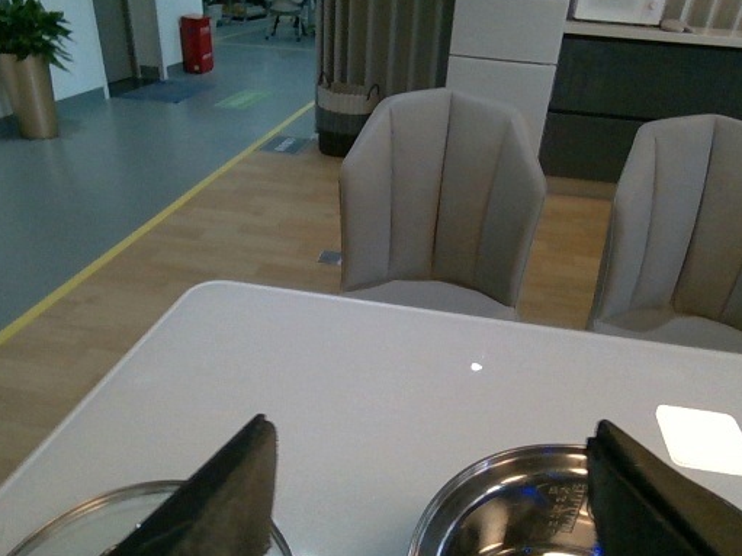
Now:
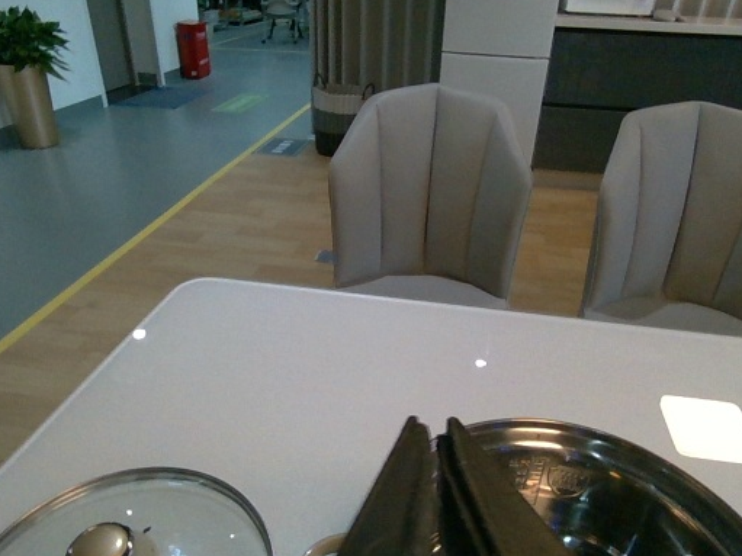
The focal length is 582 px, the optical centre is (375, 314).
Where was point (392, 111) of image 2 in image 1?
[405, 114]
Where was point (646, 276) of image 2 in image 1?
[656, 288]
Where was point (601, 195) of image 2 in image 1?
[615, 205]
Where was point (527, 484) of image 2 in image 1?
[566, 510]
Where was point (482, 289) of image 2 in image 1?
[490, 297]
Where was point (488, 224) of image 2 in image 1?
[499, 231]
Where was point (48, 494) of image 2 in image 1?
[62, 505]
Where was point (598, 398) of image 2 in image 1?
[621, 417]
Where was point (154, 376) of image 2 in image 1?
[168, 383]
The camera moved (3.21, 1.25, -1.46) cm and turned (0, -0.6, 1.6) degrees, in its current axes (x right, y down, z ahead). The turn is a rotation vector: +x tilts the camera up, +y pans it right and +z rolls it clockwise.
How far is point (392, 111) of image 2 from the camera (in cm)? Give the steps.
Match in image 1: (405, 114)
Lens distortion: small
With the camera's turn undone = (405, 114) rotated by (0, 0.6, -1.6) degrees = (406, 113)
Shift in x = 406 - 392 = 14 px
Pixels from centre = 406 - 375 = 31 px
Depth = (focal length * move right - pixels from centre * move ahead) / shift = (582 * 3.21 - 31 * (-1.46)) / 14 = (1868.22 - (-45.26)) / 14 = 1913.48 / 14 = 136.7 cm
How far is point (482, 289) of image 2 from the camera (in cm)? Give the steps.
Match in image 1: (490, 297)
Lens distortion: small
With the camera's turn undone = (490, 297) rotated by (0, 0.6, -1.6) degrees = (496, 294)
Shift in x = 496 - 482 = 14 px
Pixels from centre = 496 - 375 = 121 px
Depth = (focal length * move right - pixels from centre * move ahead) / shift = (582 * 3.21 - 121 * (-1.46)) / 14 = (1868.22 - (-176.66)) / 14 = 2044.88 / 14 = 146.1 cm
